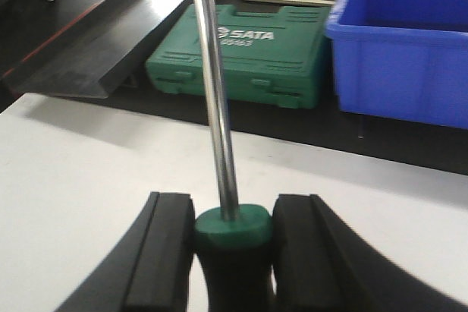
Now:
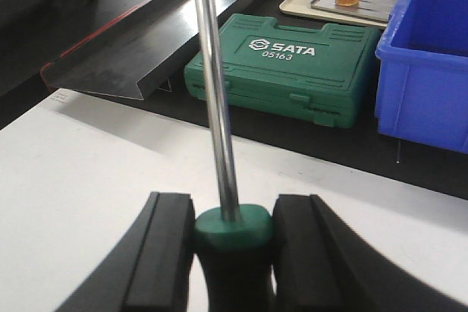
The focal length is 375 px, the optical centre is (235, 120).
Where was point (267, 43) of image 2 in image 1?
[226, 31]
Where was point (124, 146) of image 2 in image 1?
[93, 147]
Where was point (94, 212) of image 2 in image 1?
[68, 214]
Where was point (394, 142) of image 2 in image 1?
[355, 116]
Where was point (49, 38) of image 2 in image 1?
[9, 44]
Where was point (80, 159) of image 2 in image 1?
[49, 163]
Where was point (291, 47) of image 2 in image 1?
[250, 33]
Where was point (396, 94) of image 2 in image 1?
[351, 70]
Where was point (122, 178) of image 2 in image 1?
[94, 178]
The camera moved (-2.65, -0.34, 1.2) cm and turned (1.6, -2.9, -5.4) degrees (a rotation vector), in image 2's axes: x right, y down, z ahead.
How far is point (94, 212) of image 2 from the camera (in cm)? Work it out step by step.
Match in image 1: (68, 214)
Lens distortion: small
With the camera's turn undone = (68, 214) rotated by (-1.6, 2.9, 5.4) degrees = (81, 208)
Shift in x = 81 - 94 = -13 px
Pixels from centre = 81 - 235 = -154 px
Depth = (focal length × move right - pixels from centre × move ahead) / shift = (375 × (-2.65) - (-154) × 1.2) / (-13) = (-993.75 - (-184.8)) / (-13) = -808.95 / (-13) = 62.2 cm
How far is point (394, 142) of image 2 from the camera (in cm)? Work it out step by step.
Match in image 1: (355, 116)
Lens distortion: small
With the camera's turn undone = (355, 116) rotated by (-1.6, 2.9, 5.4) degrees = (376, 139)
Shift in x = 376 - 394 = -18 px
Pixels from centre = 376 - 235 = 141 px
Depth = (focal length × move right - pixels from centre × move ahead) / shift = (375 × (-2.65) - 141 × 1.2) / (-18) = (-993.75 - 169.2) / (-18) = -1162.95 / (-18) = 64.6 cm
